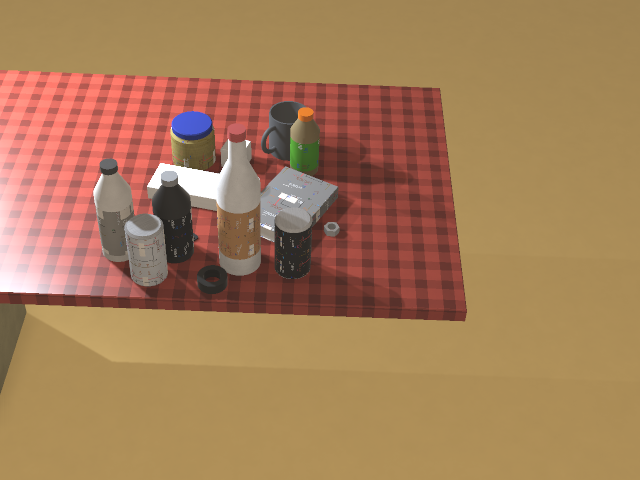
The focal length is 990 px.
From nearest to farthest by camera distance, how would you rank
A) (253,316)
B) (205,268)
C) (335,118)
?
(205,268) → (335,118) → (253,316)

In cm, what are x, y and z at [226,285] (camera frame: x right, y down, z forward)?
(-16.7, 8.1, 176.9)

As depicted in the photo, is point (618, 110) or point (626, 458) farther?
point (618, 110)

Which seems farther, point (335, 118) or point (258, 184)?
point (335, 118)

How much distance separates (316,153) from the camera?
197.8cm

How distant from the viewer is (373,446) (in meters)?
2.522

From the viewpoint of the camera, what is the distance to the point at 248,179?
166.4cm

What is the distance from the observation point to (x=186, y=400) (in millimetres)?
2607

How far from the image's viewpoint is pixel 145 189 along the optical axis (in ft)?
6.426

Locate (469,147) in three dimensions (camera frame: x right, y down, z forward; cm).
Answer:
(52.0, -32.2, 344.8)

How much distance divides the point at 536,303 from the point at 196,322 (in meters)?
0.992

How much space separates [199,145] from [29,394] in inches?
40.34

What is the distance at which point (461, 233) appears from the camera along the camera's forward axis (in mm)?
3122

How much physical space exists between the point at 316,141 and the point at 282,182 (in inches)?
4.16

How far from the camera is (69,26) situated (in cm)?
393.0

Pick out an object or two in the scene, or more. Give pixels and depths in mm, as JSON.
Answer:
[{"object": "jar", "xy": [193, 140], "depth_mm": 1947}, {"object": "bottle", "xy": [305, 143], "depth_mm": 1945}]

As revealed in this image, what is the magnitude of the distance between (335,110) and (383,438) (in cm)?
88.3

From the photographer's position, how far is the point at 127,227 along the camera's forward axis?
169.7cm
